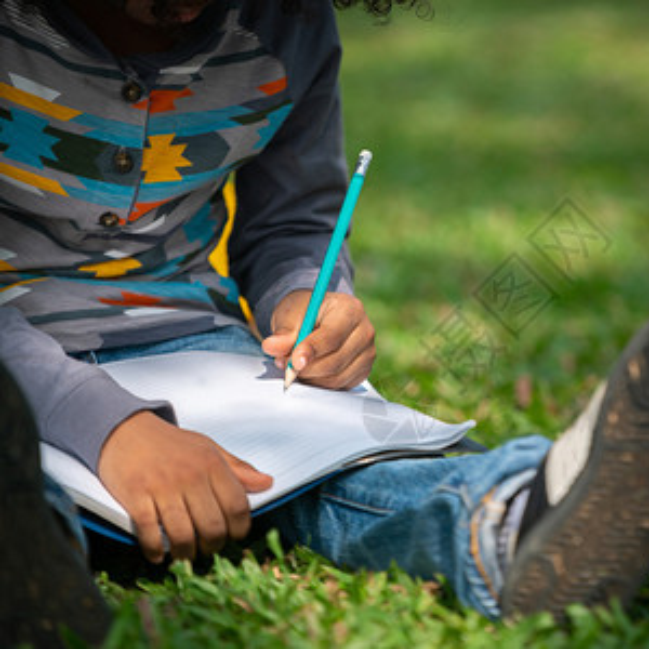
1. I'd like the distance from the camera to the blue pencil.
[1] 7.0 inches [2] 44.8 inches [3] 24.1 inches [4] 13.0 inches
[2] 44.8 inches
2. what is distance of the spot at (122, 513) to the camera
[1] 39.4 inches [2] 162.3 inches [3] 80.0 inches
[1] 39.4 inches
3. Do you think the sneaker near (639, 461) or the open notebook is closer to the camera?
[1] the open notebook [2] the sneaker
[2] the sneaker
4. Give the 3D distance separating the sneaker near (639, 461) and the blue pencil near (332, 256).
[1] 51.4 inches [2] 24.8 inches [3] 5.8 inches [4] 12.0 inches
[4] 12.0 inches
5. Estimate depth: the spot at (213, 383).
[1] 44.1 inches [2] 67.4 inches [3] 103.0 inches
[1] 44.1 inches
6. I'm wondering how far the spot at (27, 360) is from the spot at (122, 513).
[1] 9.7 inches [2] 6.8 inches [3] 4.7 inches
[3] 4.7 inches
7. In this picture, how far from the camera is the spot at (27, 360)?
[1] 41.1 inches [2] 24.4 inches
[1] 41.1 inches
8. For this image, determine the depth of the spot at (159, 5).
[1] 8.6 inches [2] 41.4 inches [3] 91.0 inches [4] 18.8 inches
[2] 41.4 inches
